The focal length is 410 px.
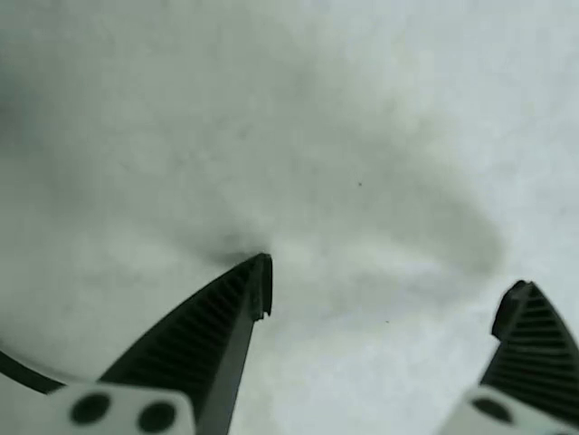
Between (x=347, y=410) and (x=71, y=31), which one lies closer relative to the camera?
(x=71, y=31)

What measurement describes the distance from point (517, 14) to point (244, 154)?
0.077 metres

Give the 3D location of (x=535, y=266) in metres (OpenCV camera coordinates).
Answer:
(0.076, 0.017, 0.126)

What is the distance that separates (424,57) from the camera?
0.340ft

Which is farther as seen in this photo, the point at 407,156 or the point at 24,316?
the point at 24,316

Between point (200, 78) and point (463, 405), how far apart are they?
0.315ft

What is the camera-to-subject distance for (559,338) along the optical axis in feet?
0.301

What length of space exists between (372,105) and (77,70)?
0.079 metres

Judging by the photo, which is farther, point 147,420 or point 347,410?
point 347,410

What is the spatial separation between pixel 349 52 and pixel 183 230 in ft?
0.237

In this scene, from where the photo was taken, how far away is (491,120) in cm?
10.9

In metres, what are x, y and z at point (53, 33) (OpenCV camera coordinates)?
(-0.059, -0.045, 0.105)

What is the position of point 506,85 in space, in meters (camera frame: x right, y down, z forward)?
(0.057, -0.032, 0.105)

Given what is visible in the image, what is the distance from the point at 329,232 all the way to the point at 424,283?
0.036 metres

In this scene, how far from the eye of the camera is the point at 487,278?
0.424 ft

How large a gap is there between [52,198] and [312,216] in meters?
0.080

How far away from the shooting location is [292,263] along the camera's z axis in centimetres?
13.3

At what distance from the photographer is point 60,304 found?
0.473ft

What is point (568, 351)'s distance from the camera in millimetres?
88

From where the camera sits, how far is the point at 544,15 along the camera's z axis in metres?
0.100

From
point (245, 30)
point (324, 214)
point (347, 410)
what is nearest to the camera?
point (245, 30)

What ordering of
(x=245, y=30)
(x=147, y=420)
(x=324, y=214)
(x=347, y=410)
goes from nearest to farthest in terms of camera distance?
(x=147, y=420)
(x=245, y=30)
(x=324, y=214)
(x=347, y=410)

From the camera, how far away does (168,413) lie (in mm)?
73
